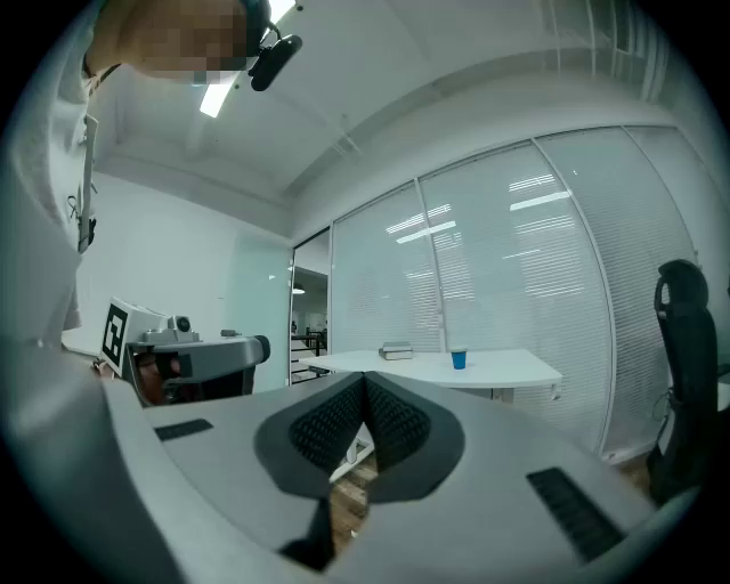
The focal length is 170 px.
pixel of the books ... (396, 351)
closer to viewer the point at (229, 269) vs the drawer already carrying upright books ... No drawer already carrying upright books in view.
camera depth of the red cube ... Not visible.
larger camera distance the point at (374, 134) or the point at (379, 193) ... The point at (374, 134).
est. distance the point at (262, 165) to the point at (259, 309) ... 2.2 m.
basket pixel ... Not in view.
